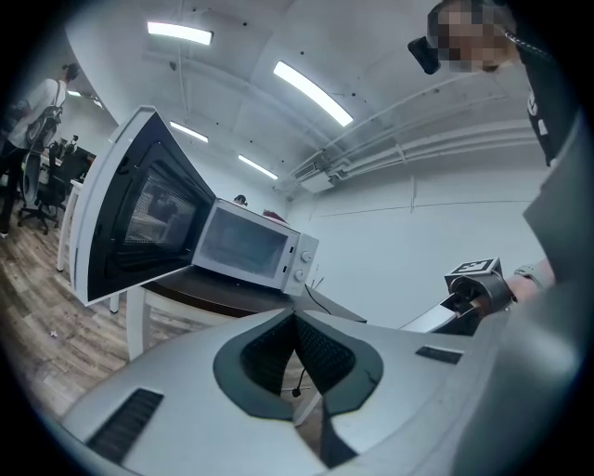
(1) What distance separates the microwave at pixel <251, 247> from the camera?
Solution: 19.6 inches
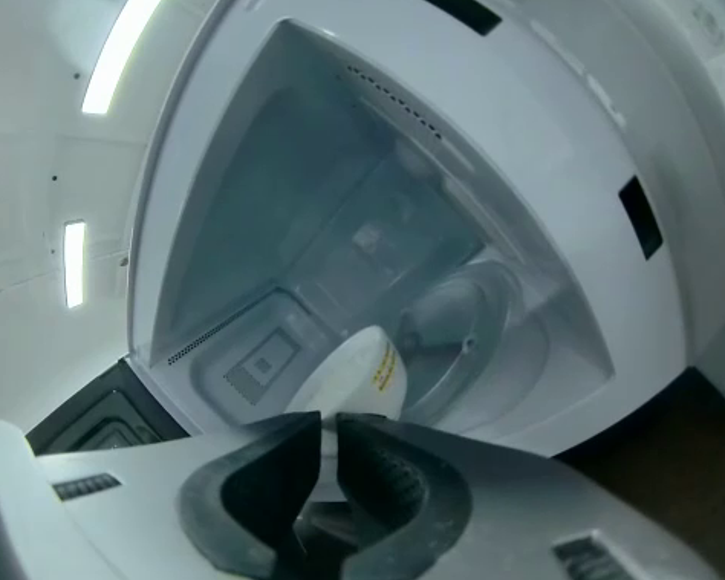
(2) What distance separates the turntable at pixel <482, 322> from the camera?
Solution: 6.5 inches
